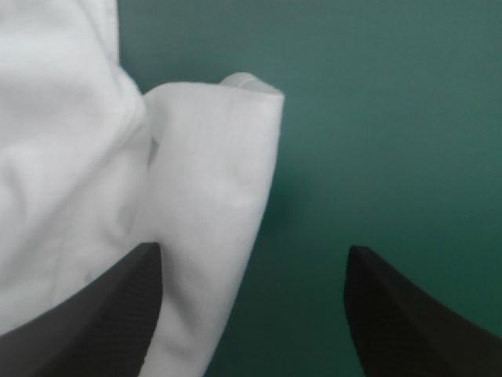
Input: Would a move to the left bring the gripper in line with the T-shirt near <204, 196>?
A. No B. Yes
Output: B
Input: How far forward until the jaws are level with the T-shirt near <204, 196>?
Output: 0.014 meters
